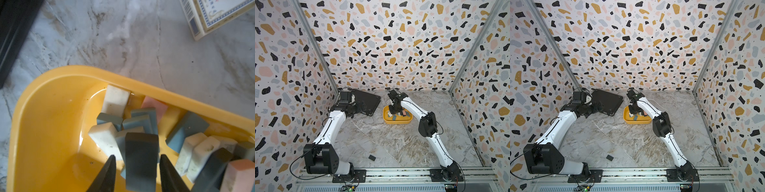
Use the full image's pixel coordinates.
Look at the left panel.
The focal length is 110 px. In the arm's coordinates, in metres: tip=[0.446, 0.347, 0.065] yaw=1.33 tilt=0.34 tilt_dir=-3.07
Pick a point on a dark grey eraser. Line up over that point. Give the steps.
Dark grey eraser: at (141, 161)
Where the gripper would land: (139, 161)
Offset right in the picture: about 0.003 m
Offset up in the picture: about 0.009 m
Picture right, in the arm's axes = (cos(yaw), sin(yaw)) = (cos(1.33), sin(1.33)) = (0.238, 0.971)
Picture up, in the arm's axes = (-sin(yaw), cos(yaw)) = (-0.971, 0.238)
Move = offset right * picture right + offset up * picture up = 0.003 * (0.238, 0.971) + 0.009 * (-0.971, 0.238) = (-0.008, 0.005) m
Target = tip + move = (0.446, 0.347) + (-0.008, 0.005) = (0.438, 0.352) m
Length of the move = sqrt((-0.008)^2 + 0.005^2) = 0.009 m
Lined up already (within 0.02 m)? 0.009 < 0.02, so yes
